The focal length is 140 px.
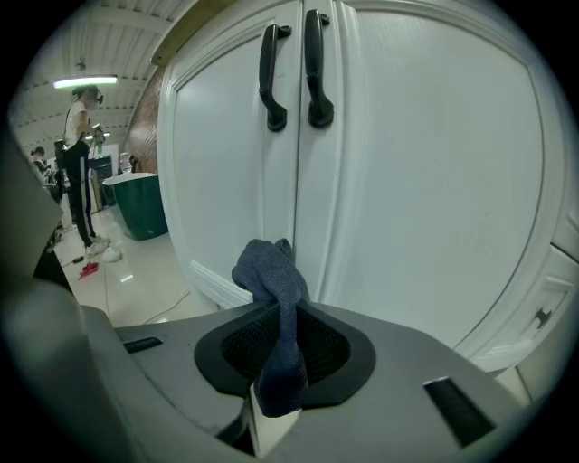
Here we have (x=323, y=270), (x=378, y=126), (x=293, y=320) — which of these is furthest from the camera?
(x=323, y=270)

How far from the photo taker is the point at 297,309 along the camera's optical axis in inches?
3.75

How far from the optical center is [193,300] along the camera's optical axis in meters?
0.43

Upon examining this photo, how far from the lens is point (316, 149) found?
0.303 ft

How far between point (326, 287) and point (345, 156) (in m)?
0.12

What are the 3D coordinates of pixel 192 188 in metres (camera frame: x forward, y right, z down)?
(0.185, -0.153, -0.066)

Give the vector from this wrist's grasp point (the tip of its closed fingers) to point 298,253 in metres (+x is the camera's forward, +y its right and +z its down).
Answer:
(0.024, 0.017, -0.030)

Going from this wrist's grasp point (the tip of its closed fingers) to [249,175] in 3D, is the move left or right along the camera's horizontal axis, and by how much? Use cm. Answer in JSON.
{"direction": "left", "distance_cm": 3.3}

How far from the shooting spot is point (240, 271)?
0.367ft

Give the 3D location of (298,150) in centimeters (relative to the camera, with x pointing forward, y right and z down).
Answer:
(9.9, 0.7, -6.3)

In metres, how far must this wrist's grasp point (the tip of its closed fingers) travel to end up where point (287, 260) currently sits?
0.03

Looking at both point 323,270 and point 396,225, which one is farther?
point 323,270

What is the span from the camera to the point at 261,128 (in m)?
0.11

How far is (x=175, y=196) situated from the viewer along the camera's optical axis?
0.22 metres

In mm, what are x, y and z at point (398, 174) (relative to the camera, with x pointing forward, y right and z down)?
(75, 75, -38)

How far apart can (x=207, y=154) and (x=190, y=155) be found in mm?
50

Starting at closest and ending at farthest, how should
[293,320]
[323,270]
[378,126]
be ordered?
[378,126], [293,320], [323,270]

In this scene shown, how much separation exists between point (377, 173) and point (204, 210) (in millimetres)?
215

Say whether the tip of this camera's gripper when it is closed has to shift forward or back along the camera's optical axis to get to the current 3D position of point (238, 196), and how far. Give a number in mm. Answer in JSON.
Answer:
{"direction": "forward", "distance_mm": 38}

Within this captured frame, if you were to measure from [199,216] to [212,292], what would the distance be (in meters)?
0.18

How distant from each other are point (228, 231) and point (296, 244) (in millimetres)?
98

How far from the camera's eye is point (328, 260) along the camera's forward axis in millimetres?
119

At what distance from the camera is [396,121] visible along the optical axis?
0.206 ft

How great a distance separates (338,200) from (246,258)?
0.290ft

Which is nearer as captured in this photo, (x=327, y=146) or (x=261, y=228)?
(x=327, y=146)

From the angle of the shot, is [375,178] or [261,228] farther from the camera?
[261,228]

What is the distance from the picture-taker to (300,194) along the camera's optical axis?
11.0 centimetres
